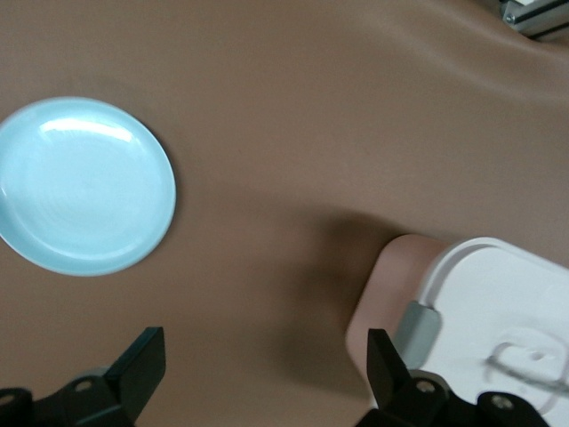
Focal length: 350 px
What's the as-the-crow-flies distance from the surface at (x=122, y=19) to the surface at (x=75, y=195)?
7.7 in

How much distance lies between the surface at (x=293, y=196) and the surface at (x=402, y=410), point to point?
14.0 in

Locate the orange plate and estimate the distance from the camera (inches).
Not found

